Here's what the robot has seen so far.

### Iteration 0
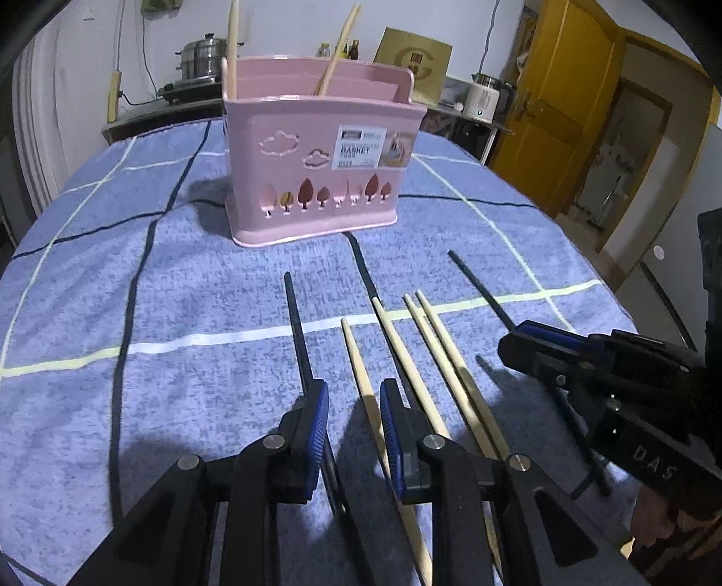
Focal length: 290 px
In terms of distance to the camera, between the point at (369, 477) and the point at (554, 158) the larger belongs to the point at (554, 158).
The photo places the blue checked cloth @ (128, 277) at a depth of 154 mm.
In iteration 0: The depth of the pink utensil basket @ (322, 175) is 189 mm.
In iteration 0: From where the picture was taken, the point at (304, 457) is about 69 mm away.

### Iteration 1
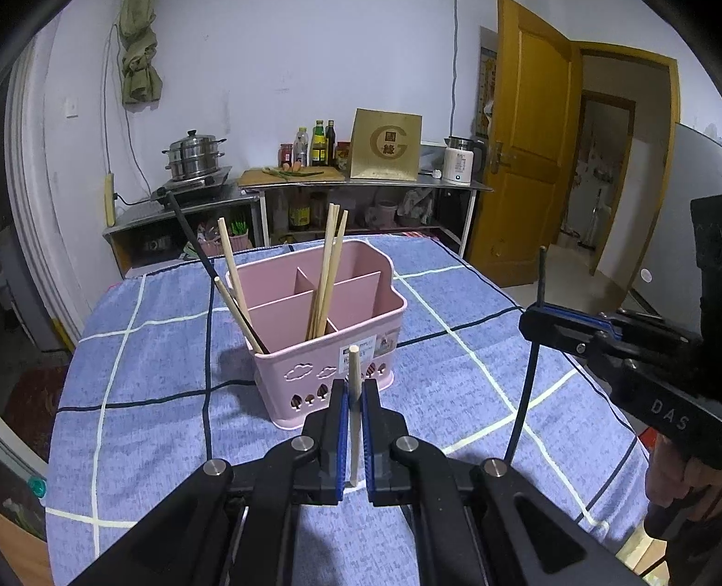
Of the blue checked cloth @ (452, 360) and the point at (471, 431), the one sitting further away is the blue checked cloth @ (452, 360).

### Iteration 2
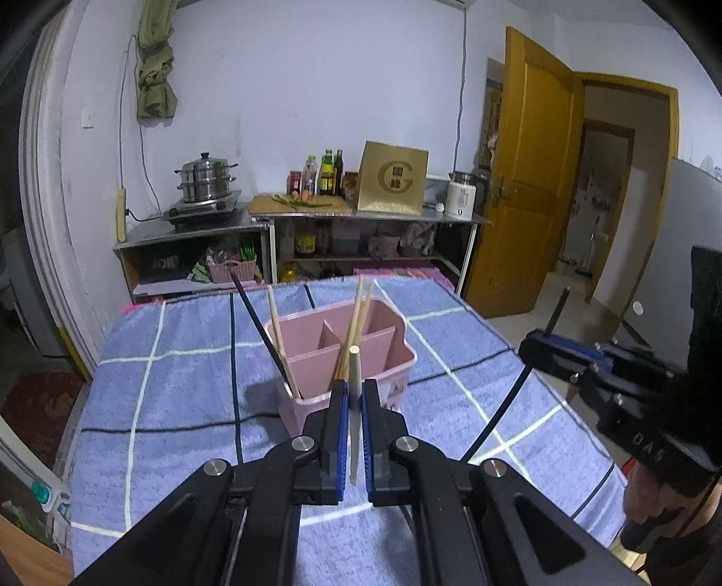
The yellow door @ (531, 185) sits 1416 mm from the camera.
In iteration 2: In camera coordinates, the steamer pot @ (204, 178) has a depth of 1046 mm.
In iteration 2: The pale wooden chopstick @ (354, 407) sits 112 mm from the camera.
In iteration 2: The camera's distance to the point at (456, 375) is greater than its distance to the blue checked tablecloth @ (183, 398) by 97 mm.
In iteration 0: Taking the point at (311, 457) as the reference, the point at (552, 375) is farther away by 30 mm.
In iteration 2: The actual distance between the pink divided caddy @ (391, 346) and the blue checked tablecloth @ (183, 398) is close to 303 mm.
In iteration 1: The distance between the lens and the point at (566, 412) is 269 mm.
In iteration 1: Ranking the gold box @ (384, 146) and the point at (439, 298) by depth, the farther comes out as the gold box @ (384, 146).
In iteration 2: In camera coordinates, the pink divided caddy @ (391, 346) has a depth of 339 mm.
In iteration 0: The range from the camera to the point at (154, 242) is 180 mm.
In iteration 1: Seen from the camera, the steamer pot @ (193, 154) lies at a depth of 965 mm.
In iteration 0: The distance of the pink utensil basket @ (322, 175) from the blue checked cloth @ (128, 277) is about 160 mm.
